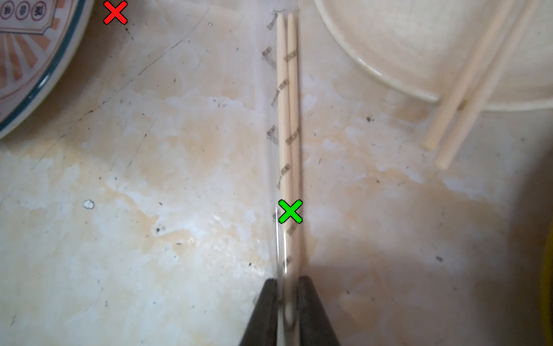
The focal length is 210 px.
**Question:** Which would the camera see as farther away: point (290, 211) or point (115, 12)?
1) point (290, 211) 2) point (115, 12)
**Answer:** 2

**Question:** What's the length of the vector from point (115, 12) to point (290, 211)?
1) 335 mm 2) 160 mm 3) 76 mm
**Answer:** 2

